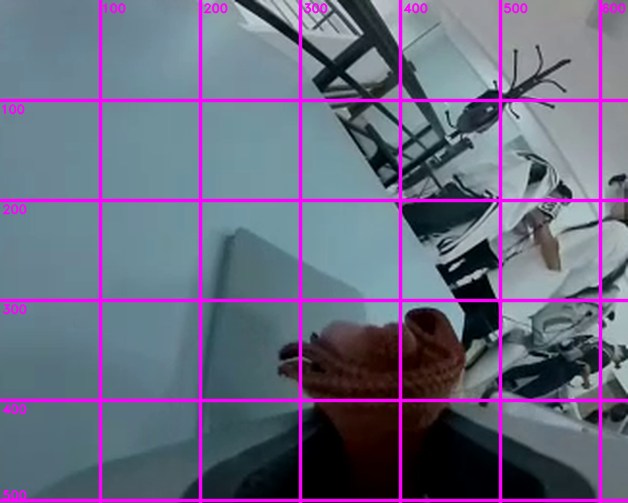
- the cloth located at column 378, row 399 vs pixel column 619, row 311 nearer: The cloth located at column 378, row 399
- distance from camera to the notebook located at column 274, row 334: 19.4cm
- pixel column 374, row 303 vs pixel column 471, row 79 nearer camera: Pixel column 374, row 303
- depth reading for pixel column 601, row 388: 264.7cm
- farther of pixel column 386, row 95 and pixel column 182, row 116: Pixel column 386, row 95
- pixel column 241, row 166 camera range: 28.7cm
